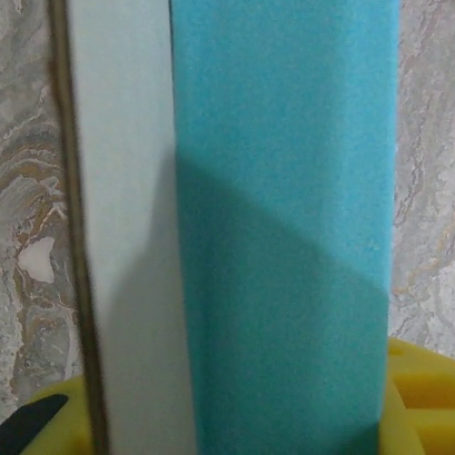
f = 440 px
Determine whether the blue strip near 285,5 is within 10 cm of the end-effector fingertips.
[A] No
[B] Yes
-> [B] Yes
